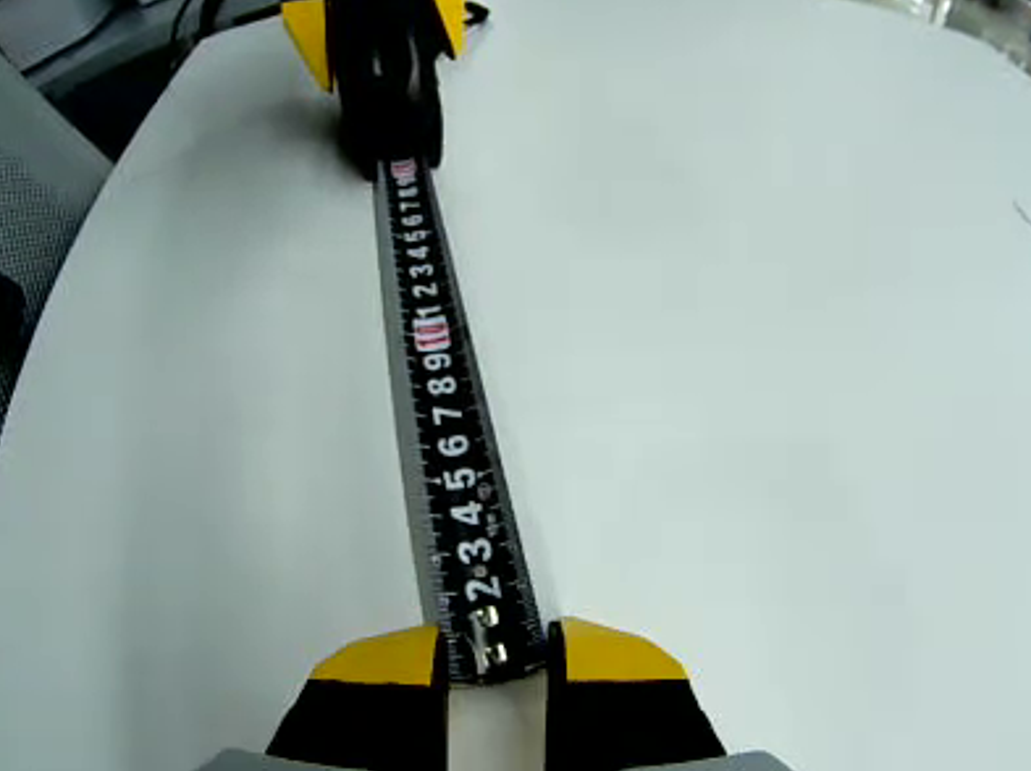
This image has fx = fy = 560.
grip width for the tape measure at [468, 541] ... 0.025 m
